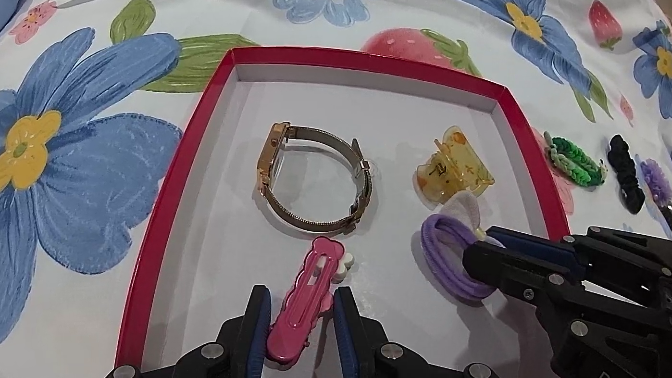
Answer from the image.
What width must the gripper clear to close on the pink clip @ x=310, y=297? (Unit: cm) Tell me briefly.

For the pink clip @ x=310, y=297, the width is 1.8 cm.

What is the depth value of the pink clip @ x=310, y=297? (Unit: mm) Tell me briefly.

The pink clip @ x=310, y=297 lies at roughly 118 mm from the camera.

